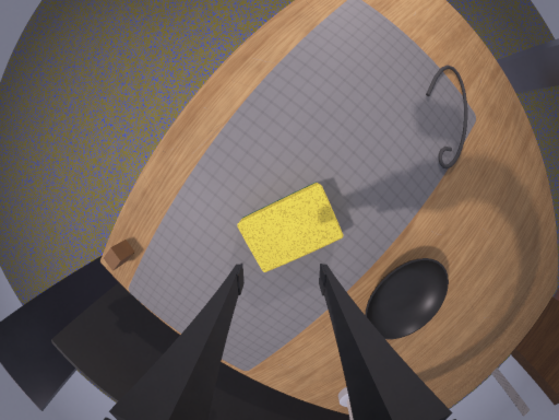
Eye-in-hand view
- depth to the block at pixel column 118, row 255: 9.9 in
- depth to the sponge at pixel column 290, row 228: 9.4 in
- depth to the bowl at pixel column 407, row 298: 11.3 in
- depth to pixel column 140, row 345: 16.2 in
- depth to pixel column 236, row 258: 11.1 in
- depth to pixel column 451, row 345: 12.6 in
